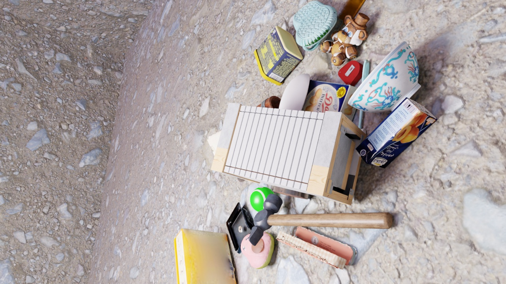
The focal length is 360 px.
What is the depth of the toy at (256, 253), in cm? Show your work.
Opposite edges: (264, 232), (263, 267)
True span ≈ 8.7 cm
Span in the image = √((264 - 263)² + (267 - 232)²) = 35 px
Depth = focal length · true span / span in the image = 360 · 8.7 / 35 = 89.5 cm
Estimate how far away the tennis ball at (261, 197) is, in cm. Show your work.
Opposite edges: (267, 187), (253, 208)
True span ≈ 6.5 cm
Span in the image = √((267 - 253)² + (208 - 187)²) = 25 px
Depth = focal length · true span / span in the image = 360 · 6.5 / 25 = 93.6 cm
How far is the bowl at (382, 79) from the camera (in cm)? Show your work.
Opposite edges: (351, 106), (410, 46)
True span ≈ 15.1 cm
Span in the image = √((410 - 351)² + (106 - 46)²) = 84 px
Depth = focal length · true span / span in the image = 360 · 15.1 / 84 = 64.7 cm
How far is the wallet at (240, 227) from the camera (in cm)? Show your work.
Opposite edges: (238, 202), (240, 253)
True span ≈ 13.9 cm
Span in the image = √((240 - 238)² + (253 - 202)²) = 51 px
Depth = focal length · true span / span in the image = 360 · 13.9 / 51 = 98.1 cm
